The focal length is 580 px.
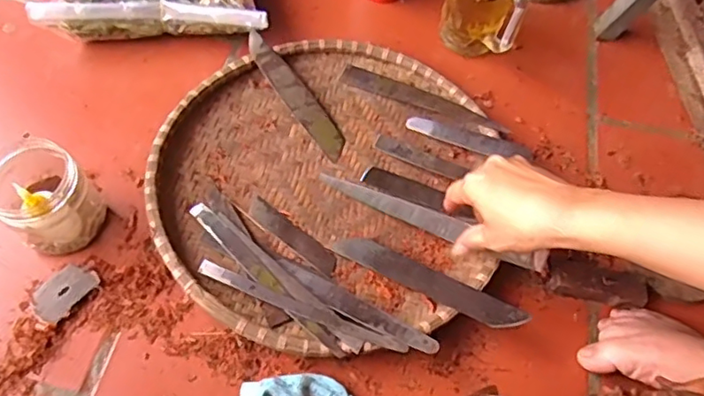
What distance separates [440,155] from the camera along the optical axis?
1.979 ft

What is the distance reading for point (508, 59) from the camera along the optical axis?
0.683 metres

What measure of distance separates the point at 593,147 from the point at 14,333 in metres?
0.581

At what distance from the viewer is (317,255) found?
0.535 metres

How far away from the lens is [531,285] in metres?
0.536

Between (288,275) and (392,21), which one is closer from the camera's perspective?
(288,275)

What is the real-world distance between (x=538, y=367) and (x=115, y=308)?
0.367m

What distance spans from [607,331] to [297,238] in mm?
283

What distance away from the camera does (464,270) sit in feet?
1.745

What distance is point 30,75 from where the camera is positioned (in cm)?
62.8

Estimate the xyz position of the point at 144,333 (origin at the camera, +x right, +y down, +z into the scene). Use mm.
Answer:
(-175, 115, 492)

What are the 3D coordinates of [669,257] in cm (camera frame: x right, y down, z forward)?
(19.9, 3.7, 36.6)

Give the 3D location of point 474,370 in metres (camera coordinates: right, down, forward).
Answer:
(0.104, 0.147, 0.494)

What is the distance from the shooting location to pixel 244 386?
468mm

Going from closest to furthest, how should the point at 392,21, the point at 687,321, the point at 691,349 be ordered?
the point at 691,349, the point at 687,321, the point at 392,21

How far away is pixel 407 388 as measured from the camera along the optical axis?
1.583ft

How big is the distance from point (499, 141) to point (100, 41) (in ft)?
1.480

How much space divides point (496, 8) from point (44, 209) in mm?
491

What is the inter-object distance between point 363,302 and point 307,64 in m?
0.290

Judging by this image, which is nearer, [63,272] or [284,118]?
[63,272]

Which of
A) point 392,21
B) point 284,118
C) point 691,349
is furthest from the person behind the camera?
point 392,21

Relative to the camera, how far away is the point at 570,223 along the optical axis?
15.61 inches

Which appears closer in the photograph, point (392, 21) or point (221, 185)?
point (221, 185)
